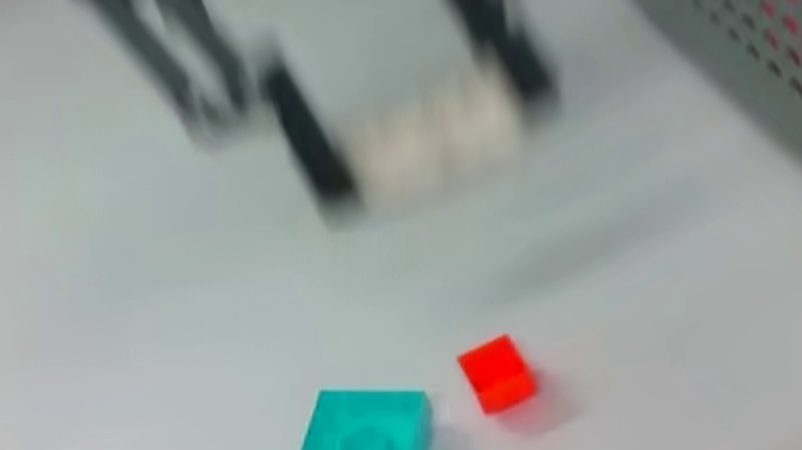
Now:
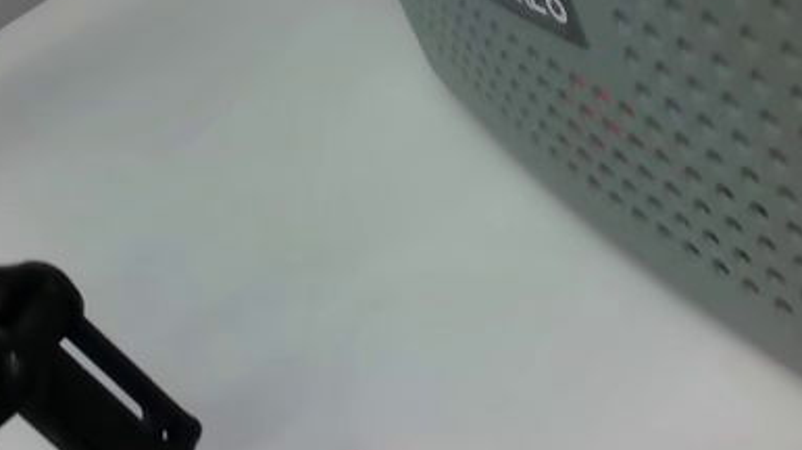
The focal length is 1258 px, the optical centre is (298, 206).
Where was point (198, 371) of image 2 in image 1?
[336, 236]
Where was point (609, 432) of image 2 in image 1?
[777, 345]
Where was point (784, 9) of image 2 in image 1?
out of view
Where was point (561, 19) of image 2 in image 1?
out of view
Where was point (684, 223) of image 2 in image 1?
out of view
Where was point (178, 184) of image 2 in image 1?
[319, 45]
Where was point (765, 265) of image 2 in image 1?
out of view
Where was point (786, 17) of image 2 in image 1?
out of view
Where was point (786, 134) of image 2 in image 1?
out of view
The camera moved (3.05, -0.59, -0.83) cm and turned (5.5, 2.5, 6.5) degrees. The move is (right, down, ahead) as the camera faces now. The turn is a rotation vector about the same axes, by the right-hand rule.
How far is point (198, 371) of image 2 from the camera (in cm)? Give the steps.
Match in image 1: (336, 236)
Lens distortion: small
Corrected for the turn = (336, 236) rotated by (-5.5, -2.5, -6.5) degrees = (291, 356)
Shift in x = 291 - 198 = 93 px
Pixels from centre = 291 - 298 = -7 px
Depth = (focal length * move right - pixels from centre * move ahead) / shift = (1258 * 3.05 - (-7) * (-0.83)) / 93 = (3836.9 - 5.81) / 93 = 3831.09 / 93 = 41.2 cm
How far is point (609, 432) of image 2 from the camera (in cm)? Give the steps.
Match in image 1: (777, 345)
Lens distortion: small
Corrected for the turn = (777, 345) rotated by (-5.5, -2.5, -6.5) degrees = (740, 413)
Shift in x = 740 - 609 = 131 px
Pixels from centre = 740 - 298 = 442 px
Depth = (focal length * move right - pixels from centre * move ahead) / shift = (1258 * 3.05 - 442 * (-0.83)) / 131 = (3836.9 - (-366.86)) / 131 = 4203.76 / 131 = 32.1 cm
